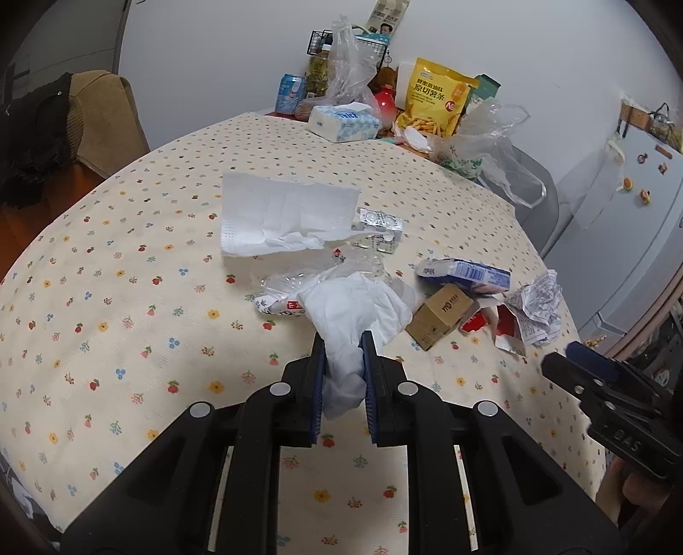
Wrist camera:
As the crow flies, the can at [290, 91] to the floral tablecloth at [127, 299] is 611 millimetres.
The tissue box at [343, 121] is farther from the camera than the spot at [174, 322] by 296 millimetres.
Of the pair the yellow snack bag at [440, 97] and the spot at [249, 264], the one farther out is the yellow snack bag at [440, 97].
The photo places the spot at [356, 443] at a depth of 121 millimetres.
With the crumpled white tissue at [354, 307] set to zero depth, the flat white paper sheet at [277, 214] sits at 49 millimetres.
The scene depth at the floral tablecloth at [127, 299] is 135 millimetres.
